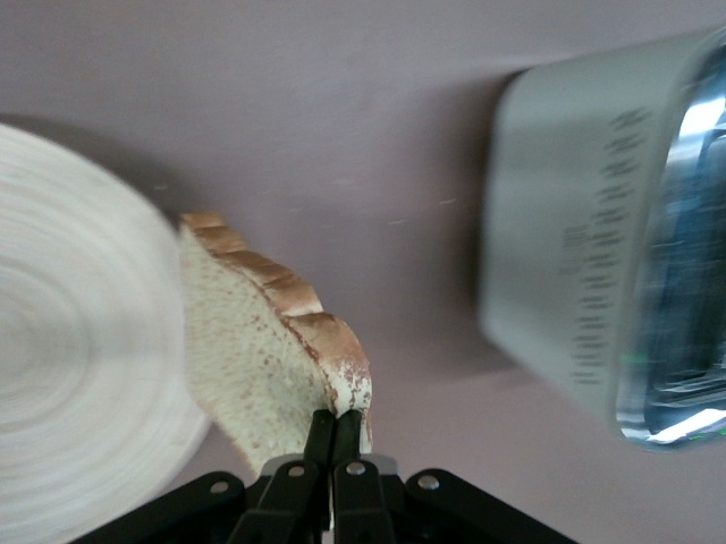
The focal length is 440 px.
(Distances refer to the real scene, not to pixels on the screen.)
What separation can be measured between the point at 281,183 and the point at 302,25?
0.358ft

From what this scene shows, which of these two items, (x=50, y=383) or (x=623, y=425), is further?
(x=50, y=383)

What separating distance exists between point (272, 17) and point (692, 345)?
1.097 feet

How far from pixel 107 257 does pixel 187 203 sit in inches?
2.54

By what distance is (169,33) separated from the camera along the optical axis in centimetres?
28.0

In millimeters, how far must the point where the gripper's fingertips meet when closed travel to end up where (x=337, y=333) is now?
38

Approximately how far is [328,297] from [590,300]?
0.643 ft

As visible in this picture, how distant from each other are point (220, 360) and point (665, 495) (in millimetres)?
685

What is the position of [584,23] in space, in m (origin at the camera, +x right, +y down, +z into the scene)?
(0.183, -0.209, 0.363)

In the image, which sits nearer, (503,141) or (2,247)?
(2,247)

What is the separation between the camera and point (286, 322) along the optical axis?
162mm

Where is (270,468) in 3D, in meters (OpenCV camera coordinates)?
(-0.027, 0.055, 0.124)

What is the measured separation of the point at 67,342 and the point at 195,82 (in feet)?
0.649

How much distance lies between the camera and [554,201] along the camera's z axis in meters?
0.289

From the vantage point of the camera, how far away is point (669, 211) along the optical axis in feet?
0.717

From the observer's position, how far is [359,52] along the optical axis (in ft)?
1.043

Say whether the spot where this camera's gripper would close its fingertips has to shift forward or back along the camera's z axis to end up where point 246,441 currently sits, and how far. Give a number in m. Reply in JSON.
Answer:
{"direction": "forward", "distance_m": 0.035}

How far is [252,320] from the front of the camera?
0.179 meters

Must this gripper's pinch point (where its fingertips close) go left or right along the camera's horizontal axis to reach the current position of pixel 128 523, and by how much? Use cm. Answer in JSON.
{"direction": "left", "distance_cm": 4.1}

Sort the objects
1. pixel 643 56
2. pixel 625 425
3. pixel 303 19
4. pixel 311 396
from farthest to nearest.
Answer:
pixel 303 19 → pixel 625 425 → pixel 643 56 → pixel 311 396

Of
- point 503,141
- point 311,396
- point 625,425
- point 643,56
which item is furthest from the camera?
point 503,141

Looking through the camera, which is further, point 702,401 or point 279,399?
point 702,401

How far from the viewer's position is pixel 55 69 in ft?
0.882

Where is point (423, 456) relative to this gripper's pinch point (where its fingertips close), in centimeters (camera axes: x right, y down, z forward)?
(7.1, 12.9, 28.8)

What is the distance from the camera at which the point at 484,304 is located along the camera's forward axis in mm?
389

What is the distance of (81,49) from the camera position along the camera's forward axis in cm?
26.9

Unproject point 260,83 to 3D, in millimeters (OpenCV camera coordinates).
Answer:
(-74, -133, 305)
